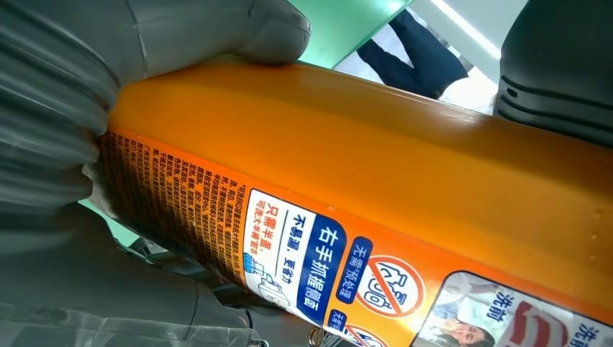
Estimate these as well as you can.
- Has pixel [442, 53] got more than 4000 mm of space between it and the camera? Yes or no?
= no
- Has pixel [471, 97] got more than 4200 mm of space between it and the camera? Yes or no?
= no
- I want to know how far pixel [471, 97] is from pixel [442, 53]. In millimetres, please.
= 306
